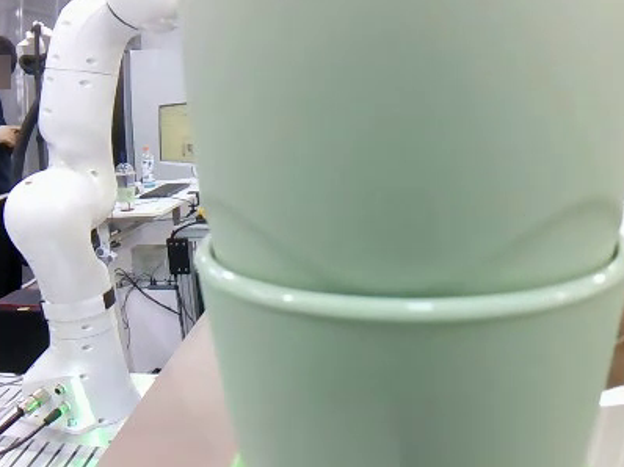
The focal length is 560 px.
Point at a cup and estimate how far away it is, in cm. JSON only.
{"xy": [414, 431], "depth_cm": 7.5}
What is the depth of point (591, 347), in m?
0.08
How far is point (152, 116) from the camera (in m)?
3.24
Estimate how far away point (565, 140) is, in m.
0.07
